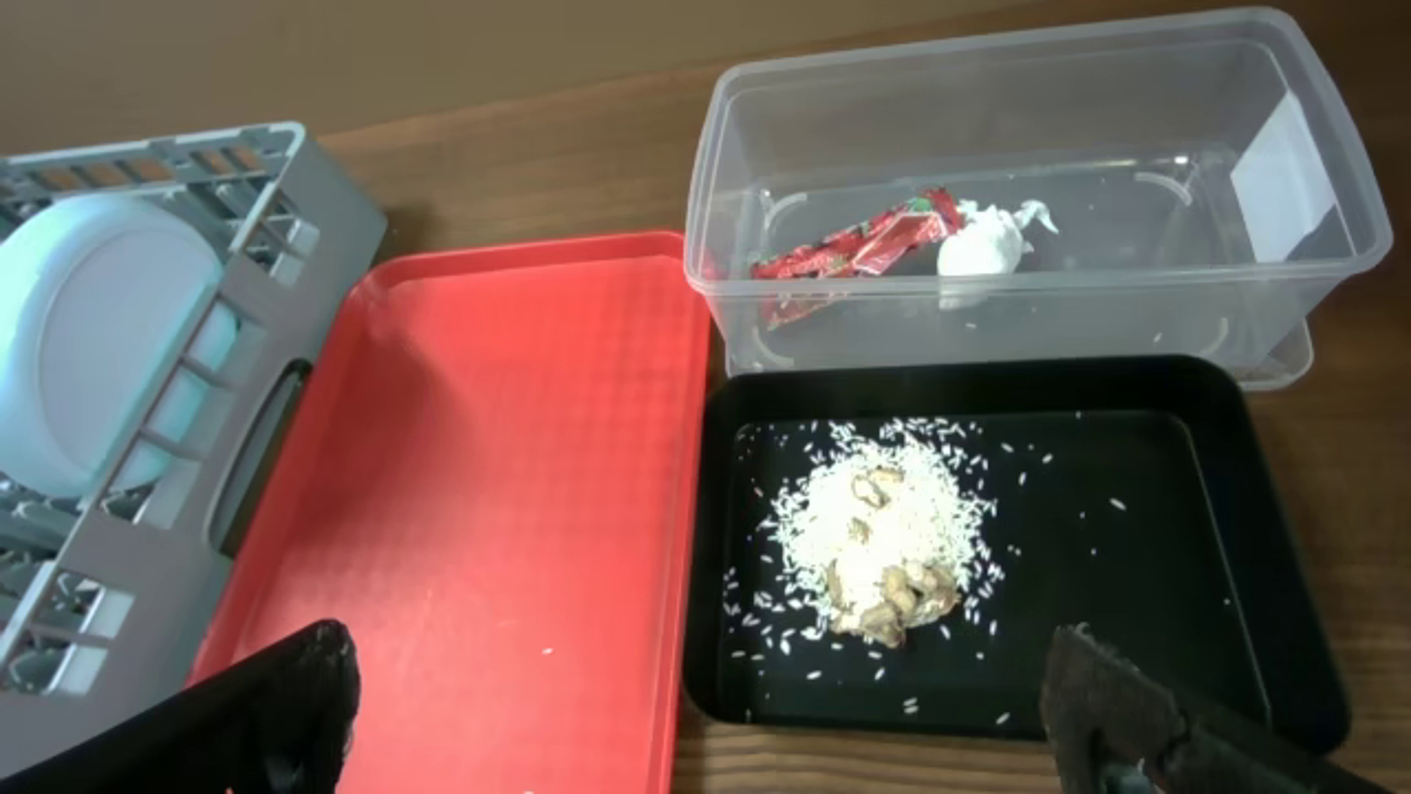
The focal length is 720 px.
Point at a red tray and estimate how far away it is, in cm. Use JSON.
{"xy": [472, 526], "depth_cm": 44.2}
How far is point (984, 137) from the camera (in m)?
0.467
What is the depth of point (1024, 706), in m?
0.329
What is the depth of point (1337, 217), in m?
0.325
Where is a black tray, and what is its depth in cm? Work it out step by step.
Pixel: (1173, 572)
Edge pixels: (697, 530), (1294, 556)
Apparent size = √((1294 − 697)² + (556 − 530)²) = 598 px
Physical size ≈ 27.1 cm
Distance from the camera = focal length × physical size ÷ apparent size = 720 × 27.1 ÷ 598 = 32.6 cm
